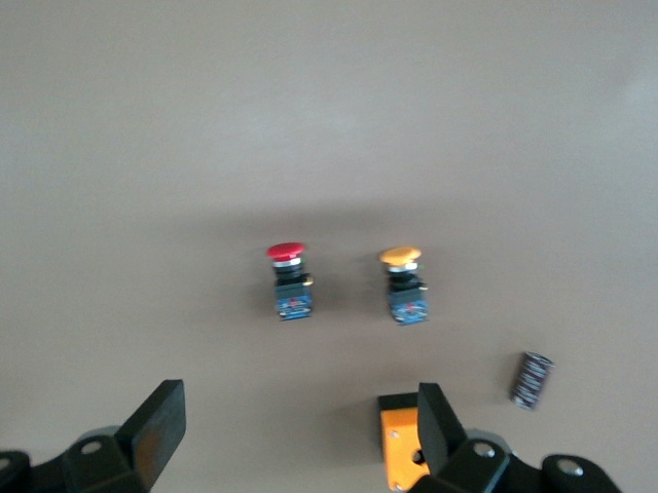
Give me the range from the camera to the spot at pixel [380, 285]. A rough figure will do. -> approx. 45 centimetres
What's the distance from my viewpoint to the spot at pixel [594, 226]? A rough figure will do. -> approx. 45 centimetres
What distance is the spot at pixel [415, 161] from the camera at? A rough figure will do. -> approx. 42 centimetres
